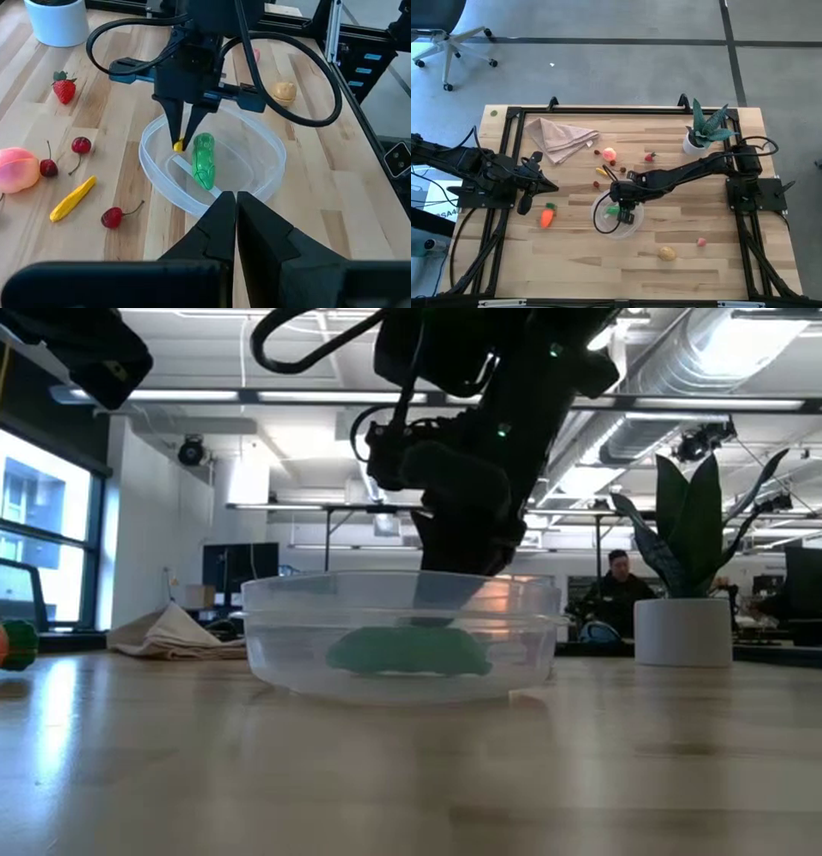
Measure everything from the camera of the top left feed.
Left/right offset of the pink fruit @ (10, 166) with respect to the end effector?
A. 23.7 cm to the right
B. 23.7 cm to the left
B
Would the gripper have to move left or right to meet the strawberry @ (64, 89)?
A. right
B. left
B
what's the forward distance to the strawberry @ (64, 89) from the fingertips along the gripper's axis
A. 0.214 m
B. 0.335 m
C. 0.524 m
B
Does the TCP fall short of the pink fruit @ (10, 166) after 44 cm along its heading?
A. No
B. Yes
A
